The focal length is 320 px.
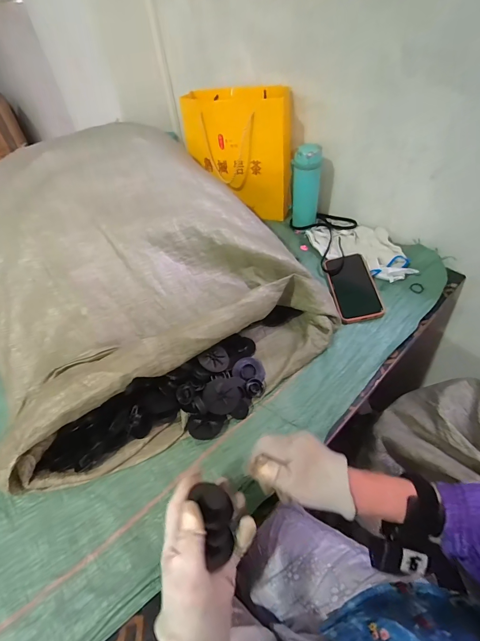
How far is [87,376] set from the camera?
1.321 feet

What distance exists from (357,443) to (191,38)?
3.843 ft

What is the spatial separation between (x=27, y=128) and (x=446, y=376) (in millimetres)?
2825

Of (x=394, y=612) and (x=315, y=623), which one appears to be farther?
(x=315, y=623)

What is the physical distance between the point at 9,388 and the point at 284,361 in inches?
16.85

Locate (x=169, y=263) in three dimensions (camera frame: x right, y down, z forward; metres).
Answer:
(-0.122, -0.099, 0.552)

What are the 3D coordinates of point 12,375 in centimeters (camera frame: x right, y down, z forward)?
(-35.0, 8.4, 48.9)

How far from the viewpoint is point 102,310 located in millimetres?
500

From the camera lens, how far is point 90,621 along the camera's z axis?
327 mm

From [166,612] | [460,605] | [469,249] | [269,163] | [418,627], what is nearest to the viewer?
[166,612]

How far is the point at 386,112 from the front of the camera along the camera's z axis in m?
0.57

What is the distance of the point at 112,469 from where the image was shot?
42.6cm

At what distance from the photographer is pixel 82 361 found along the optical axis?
1.421 ft

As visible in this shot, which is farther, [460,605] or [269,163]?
[269,163]

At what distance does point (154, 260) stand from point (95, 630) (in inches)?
18.48

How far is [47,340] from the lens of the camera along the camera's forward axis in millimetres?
482

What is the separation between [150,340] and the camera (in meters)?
0.43

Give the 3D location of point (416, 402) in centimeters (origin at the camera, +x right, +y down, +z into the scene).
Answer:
(32.1, 15.0, 58.1)

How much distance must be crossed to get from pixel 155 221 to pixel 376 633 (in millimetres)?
588

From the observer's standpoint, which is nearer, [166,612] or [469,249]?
[166,612]

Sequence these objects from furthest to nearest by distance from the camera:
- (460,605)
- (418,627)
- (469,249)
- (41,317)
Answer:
(469,249), (41,317), (460,605), (418,627)

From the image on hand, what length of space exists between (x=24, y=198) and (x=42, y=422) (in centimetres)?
39.3

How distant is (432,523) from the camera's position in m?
0.31
